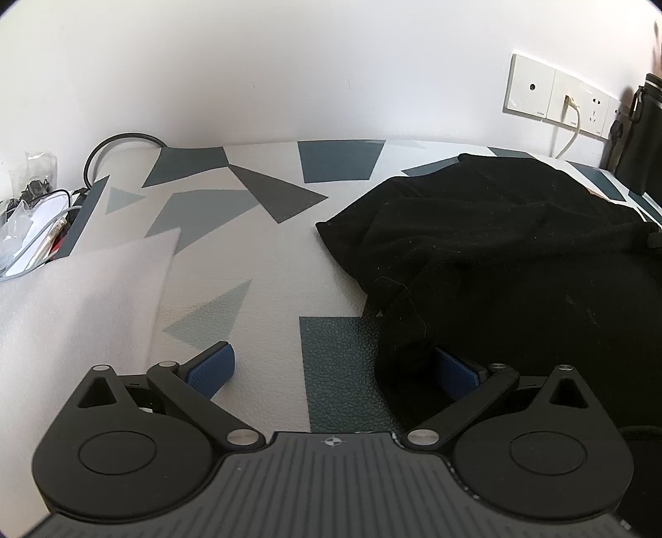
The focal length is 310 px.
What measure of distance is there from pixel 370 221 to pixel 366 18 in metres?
0.258

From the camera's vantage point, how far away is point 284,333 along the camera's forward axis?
0.162 meters

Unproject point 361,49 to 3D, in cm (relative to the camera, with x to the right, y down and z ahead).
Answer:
(3.3, -25.6, 28.3)

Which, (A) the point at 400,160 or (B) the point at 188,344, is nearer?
(B) the point at 188,344

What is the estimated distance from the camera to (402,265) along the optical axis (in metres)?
0.163

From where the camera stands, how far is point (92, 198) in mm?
271

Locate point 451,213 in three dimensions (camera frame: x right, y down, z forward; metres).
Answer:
(0.084, -0.042, 0.203)

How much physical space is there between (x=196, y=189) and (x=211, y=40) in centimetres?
18.1

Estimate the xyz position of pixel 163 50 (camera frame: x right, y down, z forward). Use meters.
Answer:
(-0.197, -0.258, 0.246)

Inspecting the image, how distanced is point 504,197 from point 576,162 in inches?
13.51

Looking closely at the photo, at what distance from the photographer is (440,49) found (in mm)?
283

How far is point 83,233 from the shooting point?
0.235 meters

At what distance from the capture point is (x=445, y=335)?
0.143 meters

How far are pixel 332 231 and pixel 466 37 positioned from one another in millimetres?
317

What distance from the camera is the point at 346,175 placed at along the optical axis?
0.933ft

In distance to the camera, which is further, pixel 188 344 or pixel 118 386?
pixel 188 344

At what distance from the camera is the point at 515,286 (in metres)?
0.165

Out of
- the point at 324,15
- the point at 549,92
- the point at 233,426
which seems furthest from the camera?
the point at 549,92

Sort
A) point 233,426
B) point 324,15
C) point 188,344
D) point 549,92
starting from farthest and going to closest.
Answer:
1. point 549,92
2. point 324,15
3. point 188,344
4. point 233,426

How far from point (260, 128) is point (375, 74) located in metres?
0.154

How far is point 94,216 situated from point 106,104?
0.160 m

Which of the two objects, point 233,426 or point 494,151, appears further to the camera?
point 494,151

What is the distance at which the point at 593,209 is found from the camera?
240 millimetres
